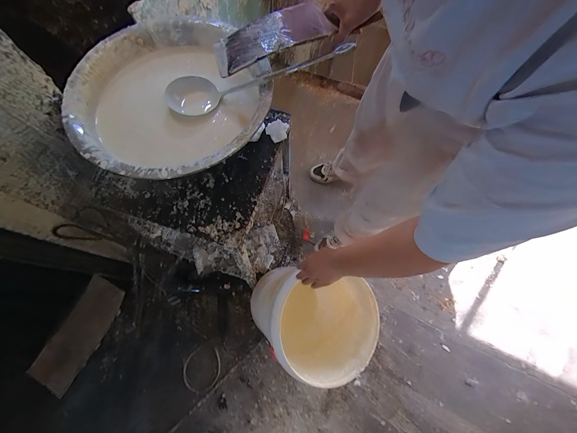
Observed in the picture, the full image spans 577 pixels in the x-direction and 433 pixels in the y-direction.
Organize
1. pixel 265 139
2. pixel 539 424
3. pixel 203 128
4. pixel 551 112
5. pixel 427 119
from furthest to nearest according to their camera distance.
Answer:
pixel 539 424, pixel 265 139, pixel 203 128, pixel 427 119, pixel 551 112

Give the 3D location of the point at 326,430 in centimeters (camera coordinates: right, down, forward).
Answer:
(13.3, 74.4, 86.1)

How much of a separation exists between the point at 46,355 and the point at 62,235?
62.3cm

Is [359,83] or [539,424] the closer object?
[539,424]

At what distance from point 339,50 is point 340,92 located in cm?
93.1

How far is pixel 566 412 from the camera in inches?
33.32

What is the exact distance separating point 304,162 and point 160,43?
774mm

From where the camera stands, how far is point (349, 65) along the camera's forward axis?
3.997ft

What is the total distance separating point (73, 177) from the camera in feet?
1.968

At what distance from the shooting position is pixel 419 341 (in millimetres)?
953

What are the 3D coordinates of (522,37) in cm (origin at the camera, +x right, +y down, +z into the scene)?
(12.7, -9.8, 13.5)

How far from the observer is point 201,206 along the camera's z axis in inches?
23.57

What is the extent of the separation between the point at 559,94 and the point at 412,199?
0.419m

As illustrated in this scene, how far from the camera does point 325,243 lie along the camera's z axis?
104.1cm

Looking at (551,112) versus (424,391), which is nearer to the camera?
(551,112)

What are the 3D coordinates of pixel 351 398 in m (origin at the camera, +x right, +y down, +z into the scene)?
(0.229, 0.657, 0.896)

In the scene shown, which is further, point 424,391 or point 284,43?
point 424,391

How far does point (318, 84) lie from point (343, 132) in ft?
1.024

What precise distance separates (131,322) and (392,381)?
39.50 inches

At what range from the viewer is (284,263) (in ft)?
3.493

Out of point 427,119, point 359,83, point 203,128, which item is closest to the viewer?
point 427,119

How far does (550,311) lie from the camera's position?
38.23 inches
